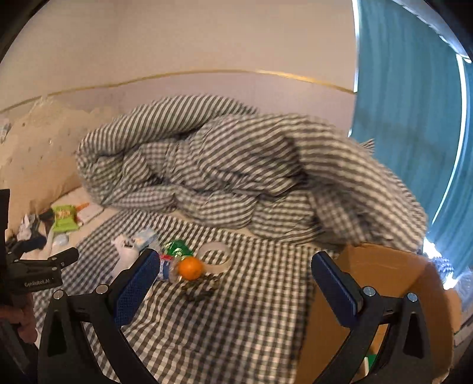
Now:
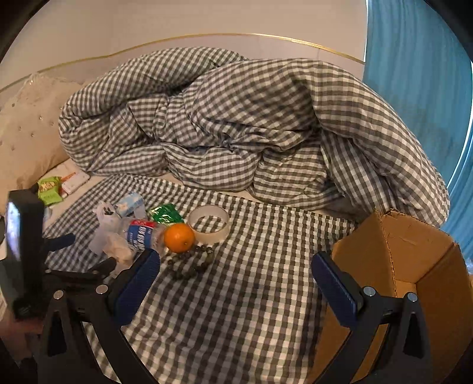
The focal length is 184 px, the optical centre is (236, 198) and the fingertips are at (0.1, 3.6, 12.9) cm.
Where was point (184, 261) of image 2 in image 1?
[195, 287]
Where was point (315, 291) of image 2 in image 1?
[302, 310]
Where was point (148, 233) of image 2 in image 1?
[166, 265]
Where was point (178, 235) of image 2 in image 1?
[189, 265]
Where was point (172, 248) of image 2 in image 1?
[185, 276]
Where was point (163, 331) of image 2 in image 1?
[180, 342]
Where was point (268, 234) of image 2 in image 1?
[264, 265]
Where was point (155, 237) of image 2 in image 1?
[171, 268]
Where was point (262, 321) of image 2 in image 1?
[259, 332]
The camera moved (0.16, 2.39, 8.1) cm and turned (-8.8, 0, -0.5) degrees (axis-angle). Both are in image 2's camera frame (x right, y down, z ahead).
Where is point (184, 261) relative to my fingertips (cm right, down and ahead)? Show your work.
Match in image 1: (195, 287)
Lens distortion: too large to triangulate
Estimated depth ≈ 30.0 cm
Right of the camera ≈ -9.2 cm
Down from the camera ≈ 11.2 cm
Offset = (right, down, depth) - fingertips = (-9.2, 11.2, 30.0) - (0.1, 3.6, 12.9) = (-9.3, 7.6, 17.1) cm
Between the fingers? no
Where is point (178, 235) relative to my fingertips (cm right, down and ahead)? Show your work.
Match in image 1: (189, 265)
Lens distortion: small
With the camera's turn undone = (189, 265) rotated by (8.8, 0, 0.5) degrees = (191, 234)
Shift in x = 191 - 178 = 13 px
Pixels from centre = 191 - 236 = -45 px
Depth = (focal length × move right - pixels from centre × move ahead) / shift = (184 × 0.16 - (-45) × 8.1) / 13 = (29.44 - (-364.5)) / 13 = 393.94 / 13 = 30.3 cm
Right of the camera ≈ -10.0 cm
Down from the camera ≈ 6.4 cm
Offset = (right, down, depth) - fingertips = (-10.0, 6.4, 30.3) - (0.1, 3.6, 12.9) = (-10.1, 2.8, 17.4) cm
Between the fingers? no
